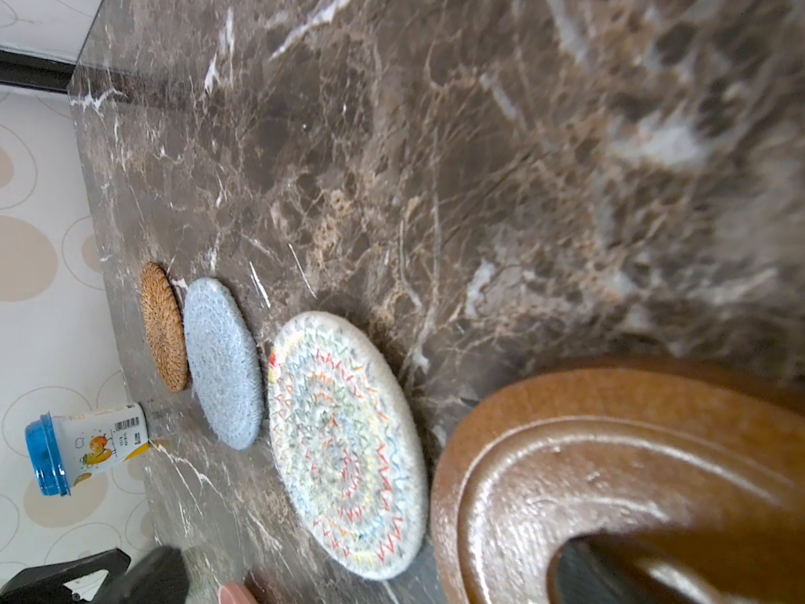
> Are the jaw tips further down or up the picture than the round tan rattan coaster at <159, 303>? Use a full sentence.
The jaw tips are further down in the picture.
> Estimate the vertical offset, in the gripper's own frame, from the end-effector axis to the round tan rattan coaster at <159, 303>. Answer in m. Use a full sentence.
In the gripper frame, the vertical correction needed to align with the round tan rattan coaster at <159, 303> is 0.035 metres down.
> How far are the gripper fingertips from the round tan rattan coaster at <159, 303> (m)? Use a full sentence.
Measured from the fingertips, the round tan rattan coaster at <159, 303> is 0.306 metres away.
